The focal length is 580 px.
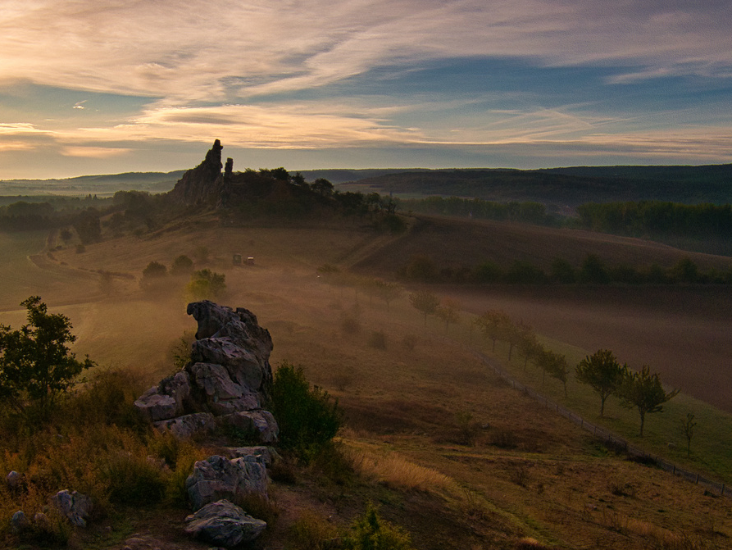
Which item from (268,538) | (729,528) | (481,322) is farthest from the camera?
(481,322)

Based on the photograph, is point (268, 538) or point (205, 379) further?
point (205, 379)

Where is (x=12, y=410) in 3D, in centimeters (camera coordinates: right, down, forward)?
(-1261, 482, 1880)

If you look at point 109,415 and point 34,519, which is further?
point 109,415

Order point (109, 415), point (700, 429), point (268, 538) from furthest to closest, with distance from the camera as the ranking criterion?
point (700, 429), point (109, 415), point (268, 538)

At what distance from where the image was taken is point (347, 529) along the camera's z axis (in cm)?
1349

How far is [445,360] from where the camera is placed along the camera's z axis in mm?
59475

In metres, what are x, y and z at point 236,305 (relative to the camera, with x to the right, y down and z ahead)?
(-15.86, 3.85, 68.79)

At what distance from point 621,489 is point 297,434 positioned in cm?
1905

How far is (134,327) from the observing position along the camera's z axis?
59649 mm

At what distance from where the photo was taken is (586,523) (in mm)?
22535

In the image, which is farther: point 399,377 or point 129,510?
point 399,377

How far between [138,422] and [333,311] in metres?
57.2

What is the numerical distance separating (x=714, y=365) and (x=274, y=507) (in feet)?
226

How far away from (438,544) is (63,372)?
45.7 feet

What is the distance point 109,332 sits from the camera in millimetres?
58741

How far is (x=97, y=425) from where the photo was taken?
1620 centimetres

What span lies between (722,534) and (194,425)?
22.7 meters

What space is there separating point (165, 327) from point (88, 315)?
18291 millimetres

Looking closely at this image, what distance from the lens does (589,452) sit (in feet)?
124

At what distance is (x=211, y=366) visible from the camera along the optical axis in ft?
64.3

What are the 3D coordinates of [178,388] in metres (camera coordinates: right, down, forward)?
(-6.43, 3.89, 18.83)

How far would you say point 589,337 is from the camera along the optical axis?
258 ft
